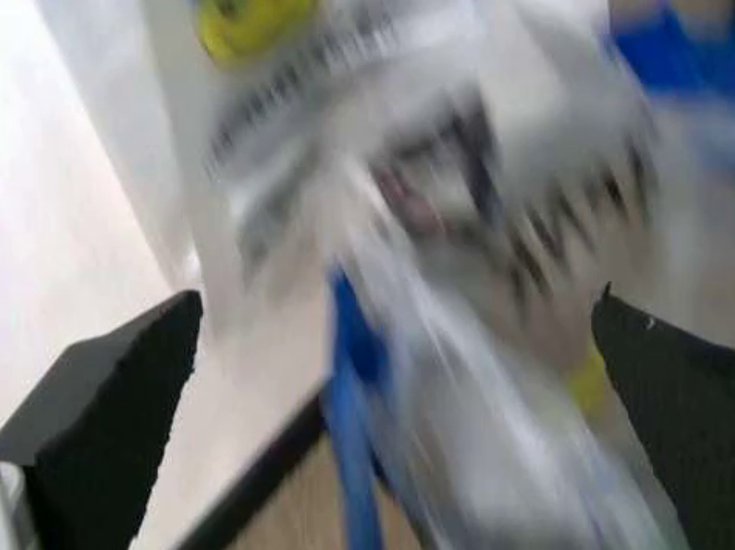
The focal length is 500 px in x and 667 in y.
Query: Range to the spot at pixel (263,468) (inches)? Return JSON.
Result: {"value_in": 22.3}
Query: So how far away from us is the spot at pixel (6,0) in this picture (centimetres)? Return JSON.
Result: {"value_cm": 33.6}
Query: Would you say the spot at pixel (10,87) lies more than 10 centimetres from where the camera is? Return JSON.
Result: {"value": true}
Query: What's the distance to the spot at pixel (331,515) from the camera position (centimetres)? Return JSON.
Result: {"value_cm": 53.7}
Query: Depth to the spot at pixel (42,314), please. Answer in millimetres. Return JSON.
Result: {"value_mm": 393}
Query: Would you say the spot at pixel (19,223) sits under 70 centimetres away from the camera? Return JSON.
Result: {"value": true}
